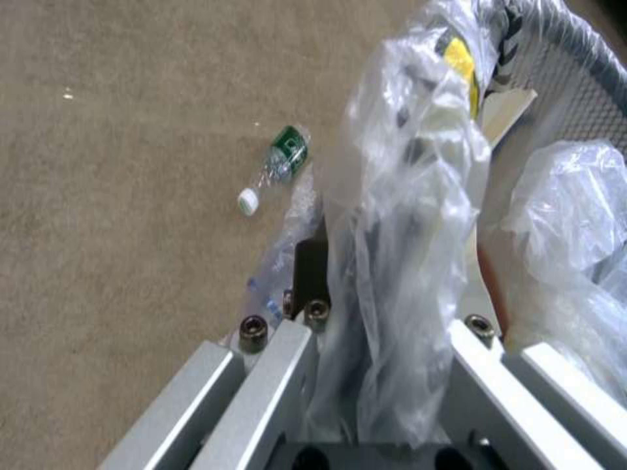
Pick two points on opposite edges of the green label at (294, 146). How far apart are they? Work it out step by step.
Real size ~ 4.8 cm
Opposite edges: (283, 155), (304, 139)
Size in pixels = sqrt((304 - 283)**2 + (155 - 139)**2) = 26 px
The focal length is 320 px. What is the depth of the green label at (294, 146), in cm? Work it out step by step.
Depth = focal length * real size / size in pixels = 320 * 4.8 / 26 = 59.1 cm
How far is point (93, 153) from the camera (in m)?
0.480
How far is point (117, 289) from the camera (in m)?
0.430
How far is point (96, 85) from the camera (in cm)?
51.5
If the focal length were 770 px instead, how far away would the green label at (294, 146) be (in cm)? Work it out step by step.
Depth = focal length * real size / size in pixels = 770 * 4.8 / 26 = 142.2 cm
